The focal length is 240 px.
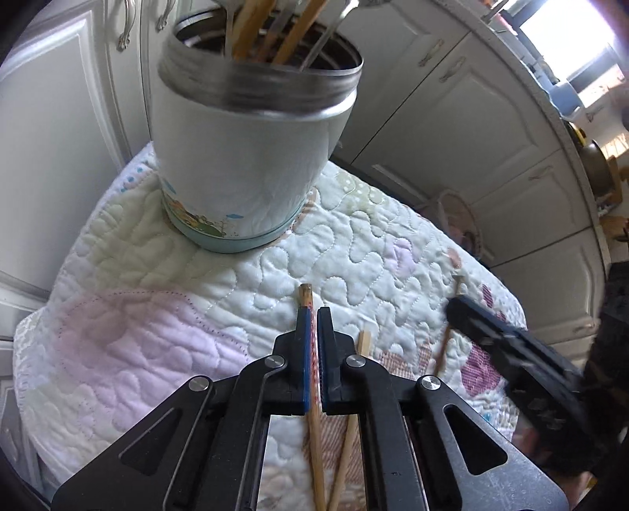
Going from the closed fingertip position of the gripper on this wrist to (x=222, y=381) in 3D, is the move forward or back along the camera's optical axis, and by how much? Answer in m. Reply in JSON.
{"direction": "back", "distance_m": 0.060}

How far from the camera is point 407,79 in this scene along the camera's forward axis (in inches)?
19.29

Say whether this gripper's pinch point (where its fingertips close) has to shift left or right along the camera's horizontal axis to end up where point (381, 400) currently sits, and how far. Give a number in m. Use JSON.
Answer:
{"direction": "right", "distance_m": 0.021}

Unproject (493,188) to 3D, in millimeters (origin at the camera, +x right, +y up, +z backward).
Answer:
(657, 247, -668)

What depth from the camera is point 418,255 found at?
21.6 cm

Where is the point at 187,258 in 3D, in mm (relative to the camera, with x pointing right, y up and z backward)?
(-82, -1, -146)

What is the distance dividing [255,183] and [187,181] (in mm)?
31

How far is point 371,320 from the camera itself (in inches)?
7.06

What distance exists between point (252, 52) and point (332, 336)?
5.49 inches

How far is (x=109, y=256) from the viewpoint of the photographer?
0.403ft

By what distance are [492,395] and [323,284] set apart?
284 mm

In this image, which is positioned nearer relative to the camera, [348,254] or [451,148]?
[348,254]

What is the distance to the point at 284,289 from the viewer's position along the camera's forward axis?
163mm

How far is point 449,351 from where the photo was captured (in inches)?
7.99

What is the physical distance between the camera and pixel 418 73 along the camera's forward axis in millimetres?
457

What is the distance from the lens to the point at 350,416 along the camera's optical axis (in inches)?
5.80

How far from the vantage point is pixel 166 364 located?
119mm

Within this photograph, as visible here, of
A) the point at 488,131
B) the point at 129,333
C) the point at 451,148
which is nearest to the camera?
the point at 129,333

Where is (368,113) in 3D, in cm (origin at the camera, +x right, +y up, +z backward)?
(17.7, 44.4, -63.9)

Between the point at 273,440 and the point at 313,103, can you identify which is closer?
the point at 313,103

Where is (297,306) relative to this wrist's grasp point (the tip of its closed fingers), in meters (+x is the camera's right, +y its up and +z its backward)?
(-0.009, 0.001, -0.032)

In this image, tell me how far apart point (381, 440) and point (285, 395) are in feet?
0.112

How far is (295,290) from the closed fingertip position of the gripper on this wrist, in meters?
0.039

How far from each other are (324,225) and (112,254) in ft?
0.532

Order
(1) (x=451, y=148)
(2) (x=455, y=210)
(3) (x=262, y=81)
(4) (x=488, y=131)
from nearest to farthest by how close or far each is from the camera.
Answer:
(3) (x=262, y=81) < (4) (x=488, y=131) < (1) (x=451, y=148) < (2) (x=455, y=210)

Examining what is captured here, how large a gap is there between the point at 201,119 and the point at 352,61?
6.7cm

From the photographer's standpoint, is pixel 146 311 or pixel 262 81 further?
pixel 146 311
